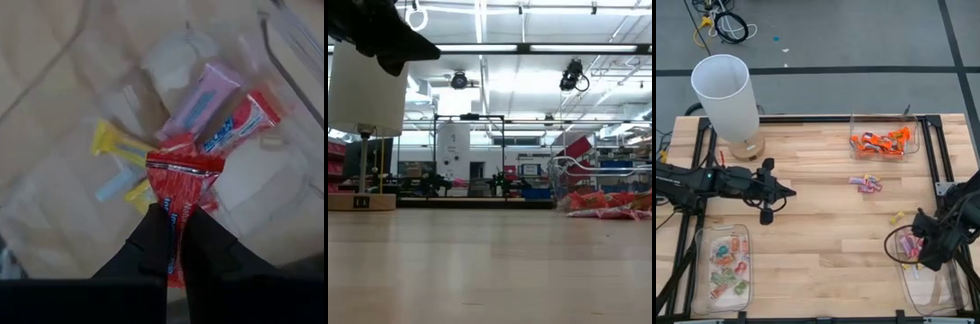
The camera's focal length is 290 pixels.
(1) Which is closer to the camera if you compare the spot at (91, 225) and the red-wrapped candy @ (182, 180)?
Solution: The red-wrapped candy @ (182, 180)
(2) The spot at (217, 76) is how far from the red-wrapped candy @ (182, 180)? No need to be exact. Write numbers in words.
Solution: Five inches
(3) Is the spot at (287, 14) more than 5 inches from where the picture was taken?
Solution: Yes
(4) Which one is farther, camera-wise: the spot at (61, 51) or the spot at (29, 177)?
Solution: The spot at (29, 177)
